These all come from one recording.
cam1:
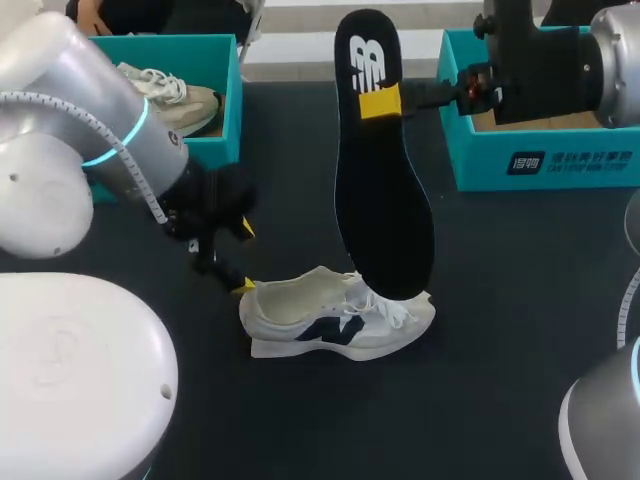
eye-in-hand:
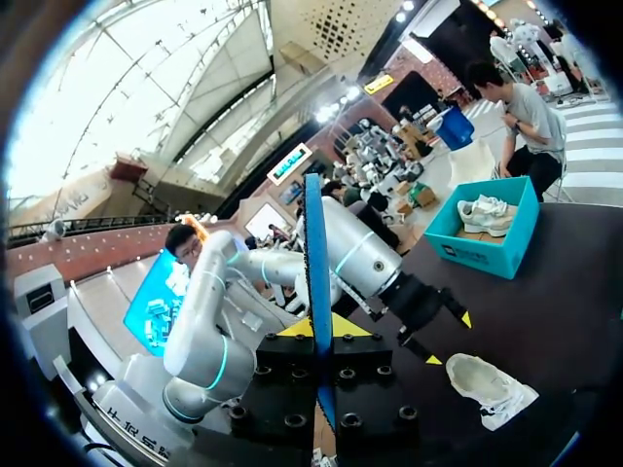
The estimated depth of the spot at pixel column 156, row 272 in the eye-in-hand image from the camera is 112 centimeters.
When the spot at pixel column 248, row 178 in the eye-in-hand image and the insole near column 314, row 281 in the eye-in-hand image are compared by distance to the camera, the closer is the insole near column 314, row 281 in the eye-in-hand image.
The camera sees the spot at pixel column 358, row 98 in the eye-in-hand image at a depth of 564 centimeters.
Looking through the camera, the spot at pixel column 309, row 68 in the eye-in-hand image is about 493 centimeters away.
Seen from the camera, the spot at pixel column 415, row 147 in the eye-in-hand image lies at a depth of 454 centimeters.
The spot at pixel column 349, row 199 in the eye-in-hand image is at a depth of 267 centimeters.
